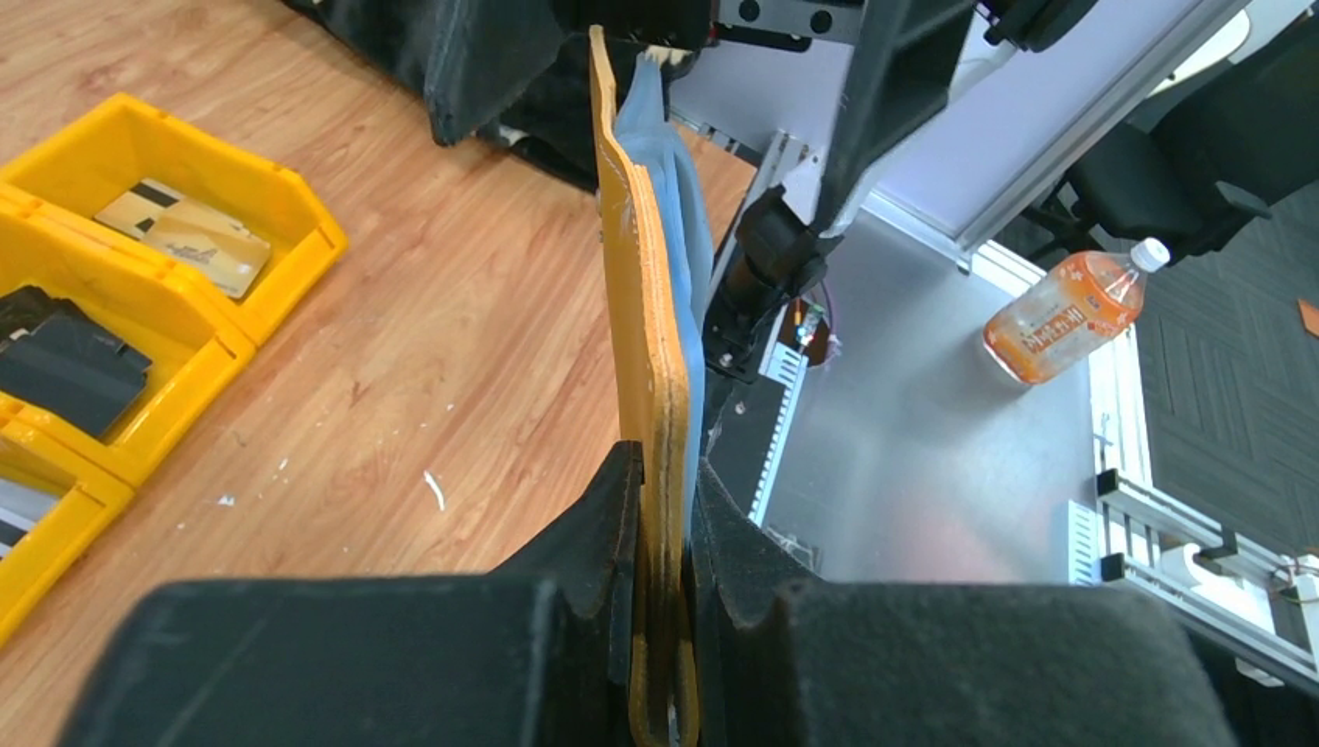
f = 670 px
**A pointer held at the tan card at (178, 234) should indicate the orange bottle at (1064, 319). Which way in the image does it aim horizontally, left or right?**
Right

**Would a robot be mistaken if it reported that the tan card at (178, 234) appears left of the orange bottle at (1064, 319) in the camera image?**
No

